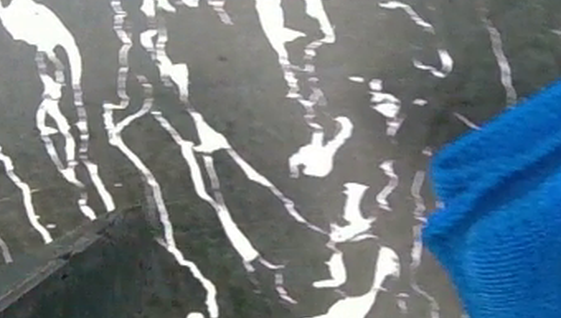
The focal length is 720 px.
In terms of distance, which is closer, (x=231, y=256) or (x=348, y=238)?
(x=348, y=238)

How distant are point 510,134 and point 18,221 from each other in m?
0.178

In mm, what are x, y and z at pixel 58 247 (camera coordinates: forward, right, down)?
(124, -36, 15)

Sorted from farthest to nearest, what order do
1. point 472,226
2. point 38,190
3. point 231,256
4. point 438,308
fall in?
1. point 38,190
2. point 231,256
3. point 438,308
4. point 472,226

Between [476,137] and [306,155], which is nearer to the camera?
[476,137]

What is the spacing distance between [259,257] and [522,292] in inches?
3.19

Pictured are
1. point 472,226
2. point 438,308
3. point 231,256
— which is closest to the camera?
point 472,226

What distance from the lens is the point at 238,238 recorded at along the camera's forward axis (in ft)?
0.708

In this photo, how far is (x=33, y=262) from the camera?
118 millimetres

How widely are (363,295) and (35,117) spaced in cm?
12.3

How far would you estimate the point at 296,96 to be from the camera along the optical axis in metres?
0.192

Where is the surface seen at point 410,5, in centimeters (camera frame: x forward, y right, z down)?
(16.8, 3.1, -3.7)

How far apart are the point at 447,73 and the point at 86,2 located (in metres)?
0.112

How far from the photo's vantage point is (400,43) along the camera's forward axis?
17.3 centimetres

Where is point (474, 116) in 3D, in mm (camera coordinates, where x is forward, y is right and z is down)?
(168, 47, -10)

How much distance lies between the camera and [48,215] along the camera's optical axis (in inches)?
10.02

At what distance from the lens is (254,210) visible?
0.210 m

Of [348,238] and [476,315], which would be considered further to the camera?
[348,238]

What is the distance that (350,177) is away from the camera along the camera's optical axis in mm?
191

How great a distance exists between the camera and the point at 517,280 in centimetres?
16.1

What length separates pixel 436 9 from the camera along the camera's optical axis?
0.165 meters

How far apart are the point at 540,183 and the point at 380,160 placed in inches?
1.73
